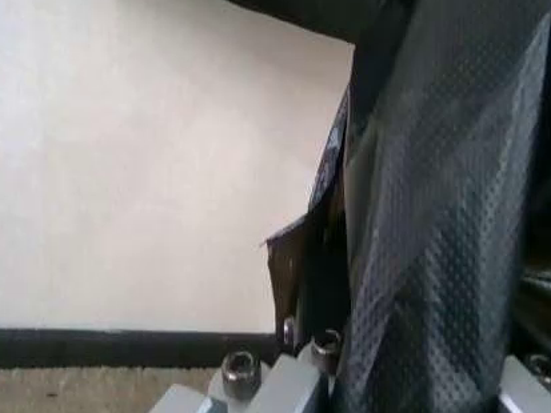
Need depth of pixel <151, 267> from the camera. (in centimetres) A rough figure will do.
51 centimetres.
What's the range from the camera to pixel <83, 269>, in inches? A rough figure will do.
20 inches.
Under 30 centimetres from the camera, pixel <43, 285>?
No.
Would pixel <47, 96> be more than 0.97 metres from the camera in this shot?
No.
